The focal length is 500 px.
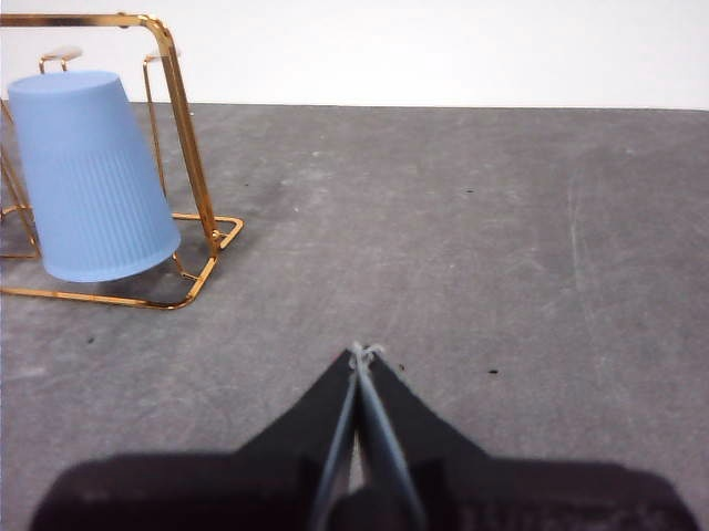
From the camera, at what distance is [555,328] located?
1.043 feet

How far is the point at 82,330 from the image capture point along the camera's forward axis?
0.324 m

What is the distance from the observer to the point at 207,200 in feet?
1.219

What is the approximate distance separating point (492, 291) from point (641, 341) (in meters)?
0.095

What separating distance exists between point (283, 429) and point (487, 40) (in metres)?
0.705

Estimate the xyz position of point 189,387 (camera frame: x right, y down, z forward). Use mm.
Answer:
(-97, 70, 282)

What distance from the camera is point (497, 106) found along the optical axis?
723 millimetres

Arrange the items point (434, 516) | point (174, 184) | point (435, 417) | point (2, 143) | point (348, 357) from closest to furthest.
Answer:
point (434, 516), point (435, 417), point (348, 357), point (174, 184), point (2, 143)

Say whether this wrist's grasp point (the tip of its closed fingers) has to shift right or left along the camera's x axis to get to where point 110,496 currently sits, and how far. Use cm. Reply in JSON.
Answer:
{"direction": "left", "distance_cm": 2.7}

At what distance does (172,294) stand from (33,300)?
9.6cm

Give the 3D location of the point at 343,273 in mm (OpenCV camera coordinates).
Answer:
(-15, 8, 374)

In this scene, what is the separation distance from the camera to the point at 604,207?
1.491ft

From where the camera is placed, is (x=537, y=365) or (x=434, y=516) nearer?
(x=434, y=516)

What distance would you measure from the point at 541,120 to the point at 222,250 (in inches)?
18.72

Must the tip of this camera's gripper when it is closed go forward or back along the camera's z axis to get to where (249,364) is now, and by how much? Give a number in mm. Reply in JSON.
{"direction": "forward", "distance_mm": 172}

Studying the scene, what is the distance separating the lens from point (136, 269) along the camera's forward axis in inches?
12.00

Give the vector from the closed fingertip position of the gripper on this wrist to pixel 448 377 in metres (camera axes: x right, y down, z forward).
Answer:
(0.047, 0.035, 0.161)

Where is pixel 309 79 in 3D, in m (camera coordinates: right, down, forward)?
(-0.078, -0.270, 0.731)

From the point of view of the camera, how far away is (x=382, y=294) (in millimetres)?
350

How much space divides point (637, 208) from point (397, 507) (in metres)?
0.451

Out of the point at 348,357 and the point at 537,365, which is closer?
the point at 348,357

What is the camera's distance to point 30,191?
287mm

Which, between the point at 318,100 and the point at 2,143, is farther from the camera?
the point at 318,100

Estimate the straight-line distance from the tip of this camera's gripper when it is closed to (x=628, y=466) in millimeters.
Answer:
179

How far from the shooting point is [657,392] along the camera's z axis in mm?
272

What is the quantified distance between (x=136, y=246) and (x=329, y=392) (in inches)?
9.47

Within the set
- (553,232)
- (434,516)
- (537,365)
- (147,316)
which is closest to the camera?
(434,516)
